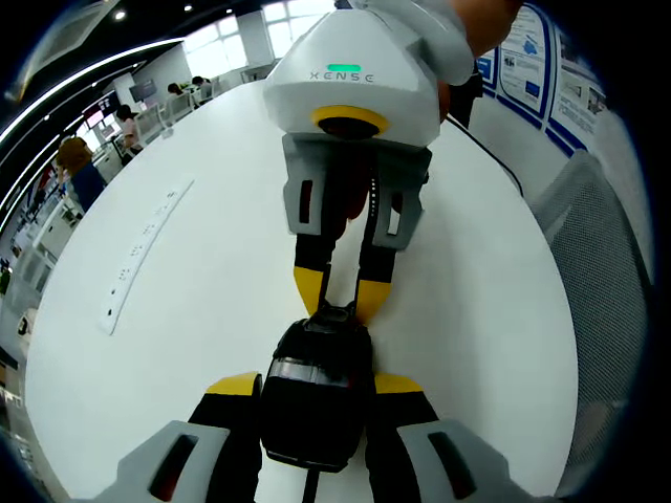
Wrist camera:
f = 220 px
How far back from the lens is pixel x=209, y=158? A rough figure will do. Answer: about 38 cm
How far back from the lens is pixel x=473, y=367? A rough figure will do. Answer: about 13 cm
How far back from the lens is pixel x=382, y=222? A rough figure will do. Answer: about 12 cm
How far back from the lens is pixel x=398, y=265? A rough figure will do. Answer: about 19 cm
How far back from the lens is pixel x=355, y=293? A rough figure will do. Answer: about 15 cm
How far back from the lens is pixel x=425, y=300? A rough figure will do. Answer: about 17 cm
